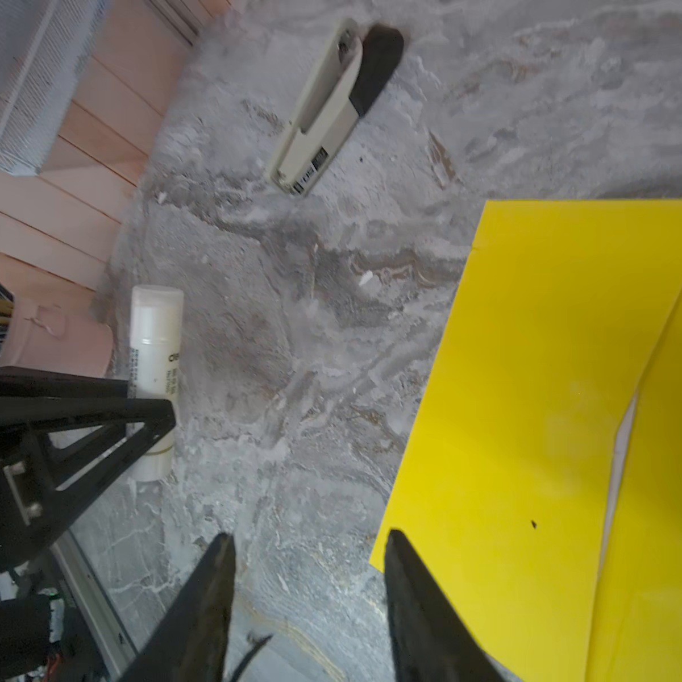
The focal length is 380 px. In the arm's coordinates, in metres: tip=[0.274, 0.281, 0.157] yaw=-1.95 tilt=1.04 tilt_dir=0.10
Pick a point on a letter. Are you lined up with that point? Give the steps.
Letter: at (622, 439)
Spot straight below the gripper: (469, 528)
Gap right in the image ≈ 0.072 m
Gap up in the image ≈ 0.035 m
Image right, in the arm's axes = (cos(yaw), sin(yaw)) = (cos(-1.95), sin(-1.95)) = (-0.370, -0.929)
Image up, in the arm's axes = (-sin(yaw), cos(yaw)) = (0.929, -0.370)
Move = gap right × image right + gap up × image up = 0.072 × (-0.370, -0.929) + 0.035 × (0.929, -0.370) = (0.006, -0.080) m
Target = tip + move = (0.274, 0.281) + (0.006, -0.080) = (0.280, 0.201) m
Distance to move = √(0.006² + (-0.080)²) = 0.080 m
Lined up (within 0.02 m)? 0.080 ≥ 0.02, so no
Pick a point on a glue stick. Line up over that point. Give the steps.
Glue stick: at (153, 354)
Spot straight below the gripper: (469, 528)
Gap right in the image ≈ -0.107 m
Gap up in the image ≈ 0.078 m
Image right, in the arm's axes = (cos(yaw), sin(yaw)) = (cos(-1.95), sin(-1.95)) = (-0.370, -0.929)
Image up, in the arm's axes = (-sin(yaw), cos(yaw)) = (0.929, -0.370)
Move = gap right × image right + gap up × image up = -0.107 × (-0.370, -0.929) + 0.078 × (0.929, -0.370) = (0.112, 0.071) m
Target = tip + move = (0.274, 0.281) + (0.112, 0.071) = (0.386, 0.352) m
Distance to move = √(0.112² + 0.071²) = 0.133 m
Lined up already (within 0.02 m)? 0.133 ≥ 0.02, so no
